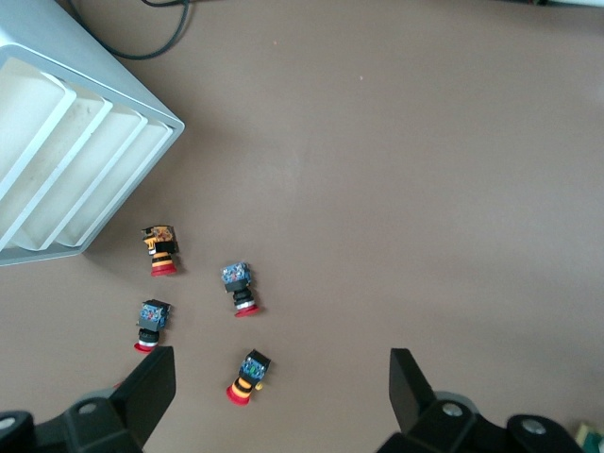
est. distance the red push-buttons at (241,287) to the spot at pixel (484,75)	44.9 centimetres
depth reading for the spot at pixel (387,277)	52.8 centimetres
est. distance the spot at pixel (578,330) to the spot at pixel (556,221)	15.1 centimetres
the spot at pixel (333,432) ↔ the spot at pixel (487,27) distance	61.8 centimetres
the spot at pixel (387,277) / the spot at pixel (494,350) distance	17.8 centimetres
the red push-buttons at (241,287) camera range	53.6 centimetres
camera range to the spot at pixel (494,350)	50.7 centimetres
